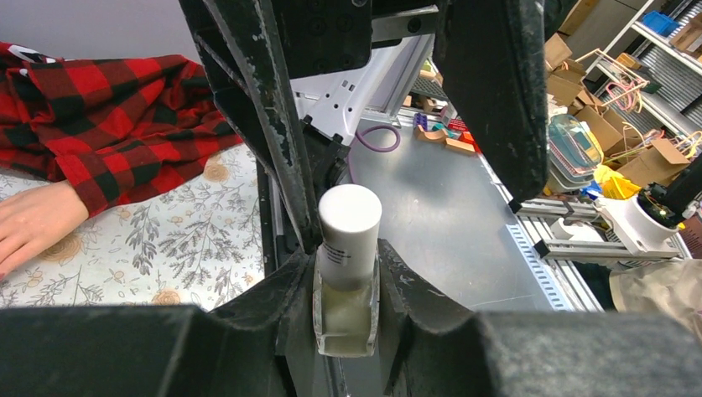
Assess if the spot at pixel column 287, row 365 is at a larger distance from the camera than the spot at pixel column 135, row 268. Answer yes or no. no
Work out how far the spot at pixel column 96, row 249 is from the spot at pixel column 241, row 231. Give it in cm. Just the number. 17.2
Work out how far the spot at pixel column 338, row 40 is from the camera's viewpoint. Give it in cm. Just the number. 13.6
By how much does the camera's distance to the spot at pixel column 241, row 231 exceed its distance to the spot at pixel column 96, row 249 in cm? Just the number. 8.5
